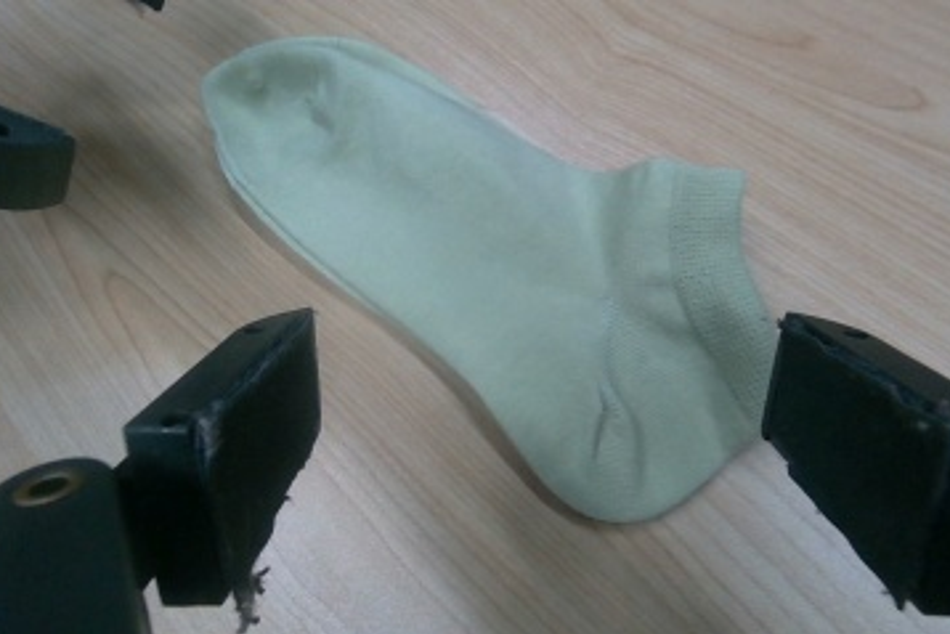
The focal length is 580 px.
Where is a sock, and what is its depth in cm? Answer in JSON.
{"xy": [558, 271], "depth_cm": 16.1}
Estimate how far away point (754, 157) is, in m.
0.184
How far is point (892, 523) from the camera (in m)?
0.071
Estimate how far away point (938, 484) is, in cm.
6.4
